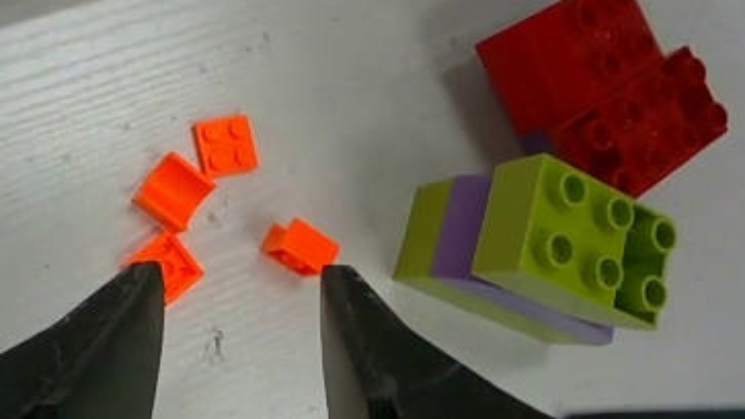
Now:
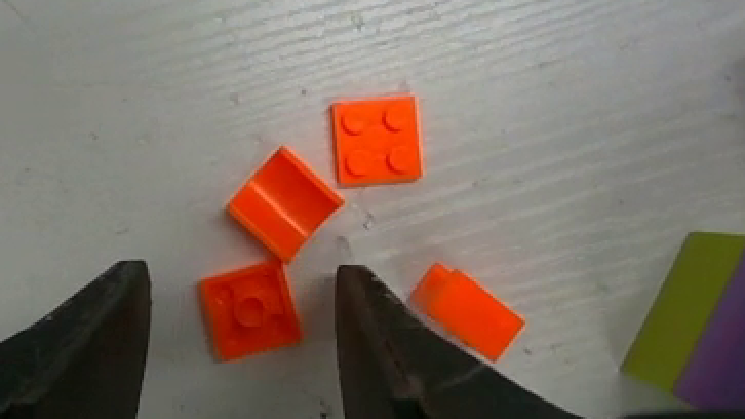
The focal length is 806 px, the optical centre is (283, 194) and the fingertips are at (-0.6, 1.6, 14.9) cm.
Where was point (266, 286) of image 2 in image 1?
[171, 251]
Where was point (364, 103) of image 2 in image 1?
[215, 122]
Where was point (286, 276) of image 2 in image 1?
[181, 242]
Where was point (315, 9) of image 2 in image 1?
[173, 61]
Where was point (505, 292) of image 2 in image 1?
[318, 237]
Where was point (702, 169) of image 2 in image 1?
[416, 147]
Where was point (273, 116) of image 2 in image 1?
[155, 135]
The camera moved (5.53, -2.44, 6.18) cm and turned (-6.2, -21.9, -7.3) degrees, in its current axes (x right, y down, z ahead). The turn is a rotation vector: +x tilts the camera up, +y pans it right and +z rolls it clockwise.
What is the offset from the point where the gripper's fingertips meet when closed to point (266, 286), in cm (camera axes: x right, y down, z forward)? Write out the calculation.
In image 1: (171, 251)
Lens distortion: small
Corrected for the turn = (171, 251) rotated by (6.2, 21.9, 7.3) degrees = (482, 168)
Parallax in x = 482 - 266 = 216 px
Pixels from centre = 482 - 283 = 199 px
Depth = (focal length * move right - pixels from centre * move ahead) / parallax = (806 * 5.53 - 199 * 6.18) / 216 = (4457.18 - 1229.82) / 216 = 3227.36 / 216 = 14.9 cm
Right of the camera = (x - centre x) * depth / focal length = (266 - 283) * 14.9 / 806 = -0.3 cm
Down from the camera = (y - centre y) * depth / focal length = (286 - 194) * 14.9 / 806 = 1.7 cm
From the fingertips = (right, down, depth) - fingertips = (-0.3, 1.7, 14.9) - (-0.6, 1.6, 14.9) = (0.3, 0.1, 0.0) cm
Between the fingers? yes
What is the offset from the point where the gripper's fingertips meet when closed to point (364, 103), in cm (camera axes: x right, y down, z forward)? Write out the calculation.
In image 1: (215, 122)
Lens distortion: small
Corrected for the turn = (215, 122) rotated by (6.2, 21.9, 7.3) degrees = (548, 39)
Parallax in x = 548 - 364 = 184 px
Pixels from centre = 548 - 283 = 265 px
Depth = (focal length * move right - pixels from centre * move ahead) / parallax = (806 * 5.53 - 265 * 6.18) / 184 = (4457.18 - 1637.7) / 184 = 2819.48 / 184 = 15.3 cm
Right of the camera = (x - centre x) * depth / focal length = (364 - 283) * 15.3 / 806 = 1.5 cm
Down from the camera = (y - centre y) * depth / focal length = (103 - 194) * 15.3 / 806 = -1.7 cm
From the fingertips = (right, down, depth) - fingertips = (1.5, -1.7, 15.3) - (-0.6, 1.6, 14.9) = (2.1, -3.3, 0.4) cm
Between the fingers? no
